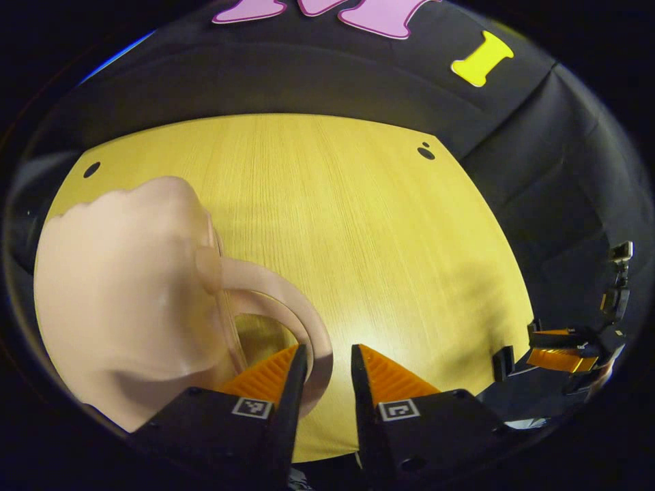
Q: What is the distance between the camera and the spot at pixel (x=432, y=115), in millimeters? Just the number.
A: 463
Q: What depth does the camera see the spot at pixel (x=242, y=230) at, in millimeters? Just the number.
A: 290
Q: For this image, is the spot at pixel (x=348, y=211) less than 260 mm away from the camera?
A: no
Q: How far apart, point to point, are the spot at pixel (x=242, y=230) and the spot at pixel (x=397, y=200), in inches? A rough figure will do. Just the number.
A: 11
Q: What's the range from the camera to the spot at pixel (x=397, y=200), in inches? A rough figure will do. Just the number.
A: 15
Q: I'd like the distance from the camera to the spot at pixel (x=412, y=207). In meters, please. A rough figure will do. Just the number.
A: 0.38
